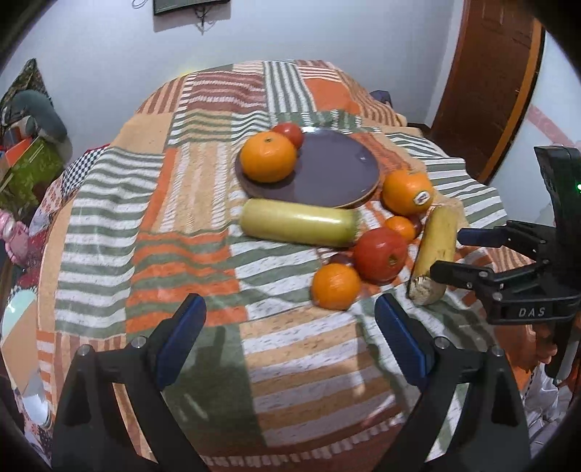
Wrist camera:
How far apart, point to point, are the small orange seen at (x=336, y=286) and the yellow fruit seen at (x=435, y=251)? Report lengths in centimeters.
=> roughly 10.2 centimeters
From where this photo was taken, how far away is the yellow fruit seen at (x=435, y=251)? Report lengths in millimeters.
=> roughly 169 millimeters
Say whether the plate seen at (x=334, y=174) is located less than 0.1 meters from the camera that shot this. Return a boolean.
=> false
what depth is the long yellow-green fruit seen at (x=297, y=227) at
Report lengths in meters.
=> roughly 0.199 meters
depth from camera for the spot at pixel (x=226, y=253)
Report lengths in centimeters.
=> roughly 20.6 centimeters
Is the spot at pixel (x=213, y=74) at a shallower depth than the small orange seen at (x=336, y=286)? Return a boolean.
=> false
